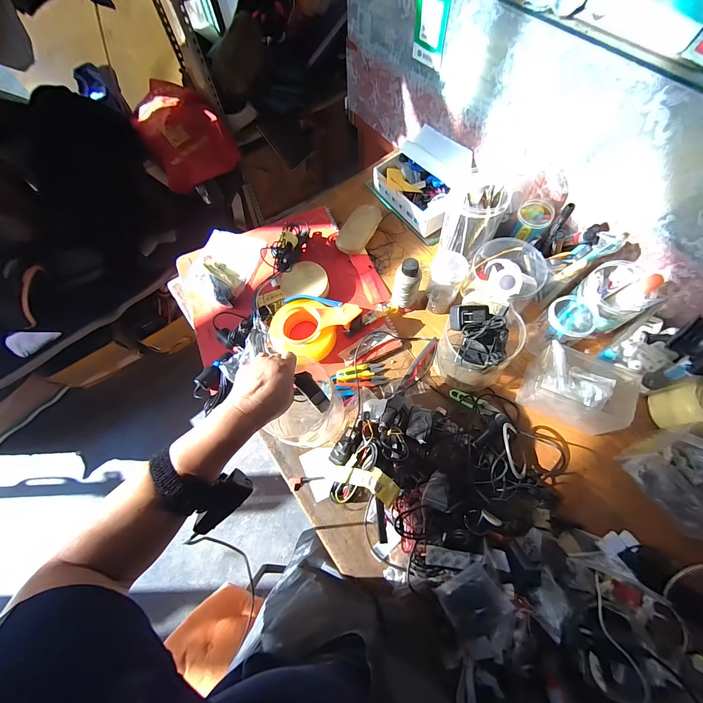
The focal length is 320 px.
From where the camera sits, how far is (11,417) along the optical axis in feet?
4.180

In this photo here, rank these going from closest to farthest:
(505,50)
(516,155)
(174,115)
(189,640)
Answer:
(505,50) < (516,155) < (189,640) < (174,115)

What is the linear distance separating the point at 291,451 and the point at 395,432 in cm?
18.7

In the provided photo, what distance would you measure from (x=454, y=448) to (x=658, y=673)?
0.332m

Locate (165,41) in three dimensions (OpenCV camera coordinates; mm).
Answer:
(-690, -1151, 1171)

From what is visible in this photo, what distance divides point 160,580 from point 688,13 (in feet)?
5.806

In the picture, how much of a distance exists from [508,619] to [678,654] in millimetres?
235

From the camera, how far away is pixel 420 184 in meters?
0.742

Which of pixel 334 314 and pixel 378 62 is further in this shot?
pixel 378 62

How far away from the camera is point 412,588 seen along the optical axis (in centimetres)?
46.6

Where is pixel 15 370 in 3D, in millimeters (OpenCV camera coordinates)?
(-1182, 68, 1110)

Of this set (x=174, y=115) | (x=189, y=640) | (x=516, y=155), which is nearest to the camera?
(x=516, y=155)

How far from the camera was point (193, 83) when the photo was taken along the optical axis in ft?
4.107

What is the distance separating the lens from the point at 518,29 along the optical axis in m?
0.497

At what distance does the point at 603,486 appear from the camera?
52.4 cm

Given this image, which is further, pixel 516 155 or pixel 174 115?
pixel 174 115

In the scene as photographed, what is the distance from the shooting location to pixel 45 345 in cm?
113.2

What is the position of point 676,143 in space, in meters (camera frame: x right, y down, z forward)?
(0.439, -0.281, 0.426)

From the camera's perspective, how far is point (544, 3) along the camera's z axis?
459mm

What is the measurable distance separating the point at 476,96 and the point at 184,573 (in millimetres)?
1608

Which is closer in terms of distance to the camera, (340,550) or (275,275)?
(340,550)

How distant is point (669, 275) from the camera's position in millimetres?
514

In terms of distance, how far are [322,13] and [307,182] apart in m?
0.610
